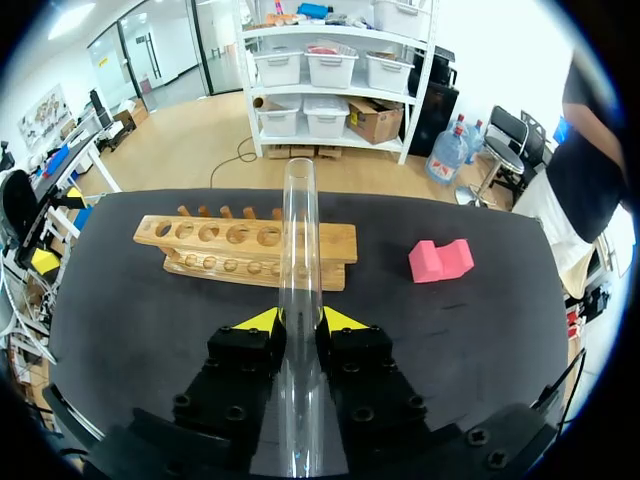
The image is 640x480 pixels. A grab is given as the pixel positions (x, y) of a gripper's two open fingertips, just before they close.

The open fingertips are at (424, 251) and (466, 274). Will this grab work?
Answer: No

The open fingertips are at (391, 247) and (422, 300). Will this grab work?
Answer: No

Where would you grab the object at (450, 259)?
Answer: [[426, 237], [440, 294]]

